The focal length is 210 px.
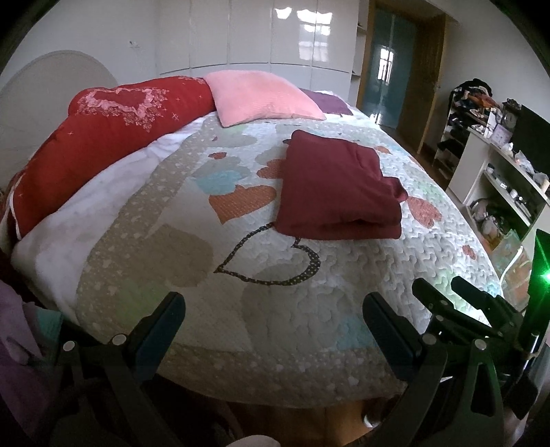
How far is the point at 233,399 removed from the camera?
15.3 cm

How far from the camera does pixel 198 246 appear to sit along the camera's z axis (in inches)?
10.44

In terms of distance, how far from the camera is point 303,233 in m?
0.276

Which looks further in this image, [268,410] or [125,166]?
[125,166]

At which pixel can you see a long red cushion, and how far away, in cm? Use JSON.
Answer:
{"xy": [103, 138], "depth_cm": 36.0}

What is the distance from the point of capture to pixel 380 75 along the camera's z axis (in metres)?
2.135

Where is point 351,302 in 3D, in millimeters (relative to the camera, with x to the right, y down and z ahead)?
(89, 81, 221)

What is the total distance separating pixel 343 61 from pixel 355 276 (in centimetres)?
228.5

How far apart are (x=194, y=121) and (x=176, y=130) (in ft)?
0.344

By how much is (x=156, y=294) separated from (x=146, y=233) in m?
0.106

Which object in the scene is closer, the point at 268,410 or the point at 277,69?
the point at 268,410

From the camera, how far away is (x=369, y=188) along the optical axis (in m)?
0.268

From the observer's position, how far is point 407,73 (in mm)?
2005

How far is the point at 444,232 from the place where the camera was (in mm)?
307

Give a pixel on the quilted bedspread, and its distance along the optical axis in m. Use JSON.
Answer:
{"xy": [172, 241], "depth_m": 0.268}

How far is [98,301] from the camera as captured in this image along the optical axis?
186 mm

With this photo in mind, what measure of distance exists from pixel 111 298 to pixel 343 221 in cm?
30.9

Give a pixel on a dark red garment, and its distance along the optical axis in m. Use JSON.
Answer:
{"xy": [337, 189], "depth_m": 0.263}

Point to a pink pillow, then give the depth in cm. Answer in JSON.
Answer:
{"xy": [261, 96], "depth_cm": 61.3}

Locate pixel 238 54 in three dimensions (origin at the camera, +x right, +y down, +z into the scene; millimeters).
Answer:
(-349, -1747, 1525)

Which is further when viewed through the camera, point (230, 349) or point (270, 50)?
point (270, 50)
